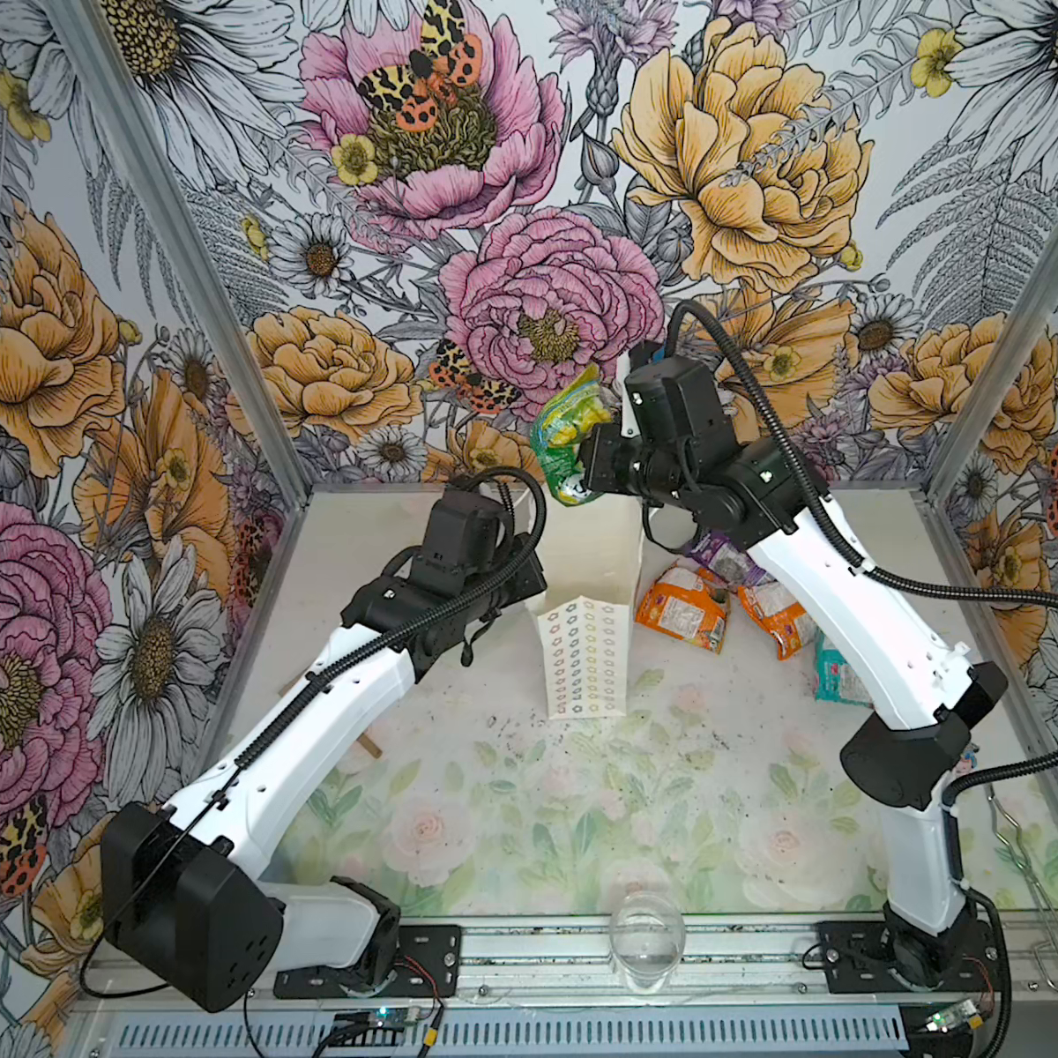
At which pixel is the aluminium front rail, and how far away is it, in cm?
(1045, 954), 77.2 cm
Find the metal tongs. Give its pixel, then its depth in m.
(1051, 958), 0.764 m
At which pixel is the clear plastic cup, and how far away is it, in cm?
(648, 932), 78.6 cm
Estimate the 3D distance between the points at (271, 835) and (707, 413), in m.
0.43
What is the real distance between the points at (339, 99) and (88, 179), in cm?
29.6
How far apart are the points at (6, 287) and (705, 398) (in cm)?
68.0
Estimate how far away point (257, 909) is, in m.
0.43
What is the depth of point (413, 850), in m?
0.83
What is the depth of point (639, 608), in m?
1.03
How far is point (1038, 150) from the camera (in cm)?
84.6
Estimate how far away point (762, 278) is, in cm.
97.4
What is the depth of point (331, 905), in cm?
58.4
